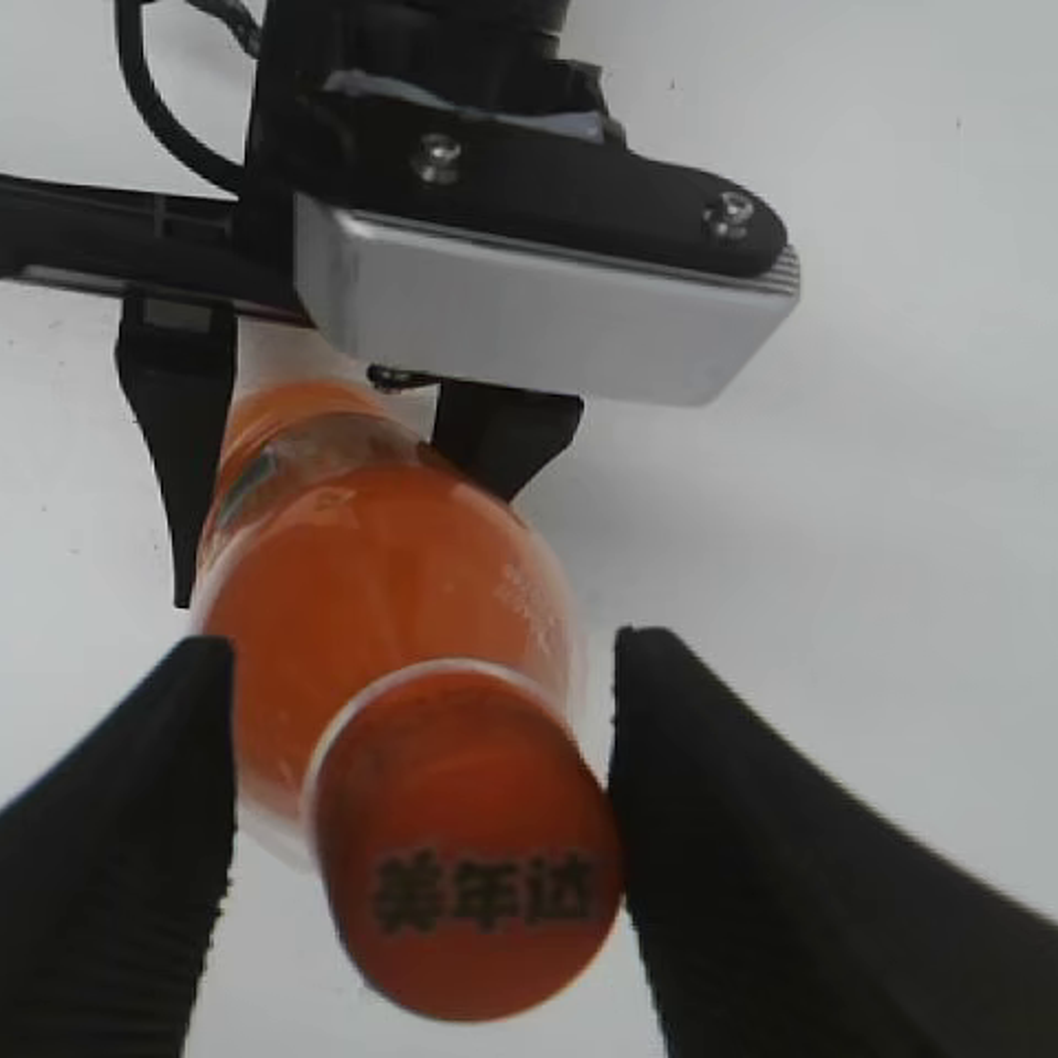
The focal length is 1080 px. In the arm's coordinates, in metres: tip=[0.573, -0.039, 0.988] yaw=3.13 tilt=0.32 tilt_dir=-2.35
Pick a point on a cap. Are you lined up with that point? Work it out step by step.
Cap: at (463, 873)
Spot straight below the gripper: (431, 717)
Error right in the image ≈ -0.002 m
Error up in the image ≈ -0.008 m
Image right, in the arm's axes = (cos(yaw), sin(yaw)) = (cos(3.13), sin(3.13)) = (-1.000, 0.012)
Image up, in the arm's axes = (-sin(yaw), cos(yaw)) = (-0.012, -1.000)
Move = error right × image right + error up × image up = -0.002 × (-1.000, 0.012) + (-0.008) × (-0.012, -1.000) = (0.002, 0.008) m
Target = tip + move = (0.573, -0.039) + (0.002, 0.008) = (0.575, -0.031) m
Distance to move = √(0.002² + 0.008²) = 0.008 m
Lined up (within 0.02 m)? 0.008 < 0.02, so yes
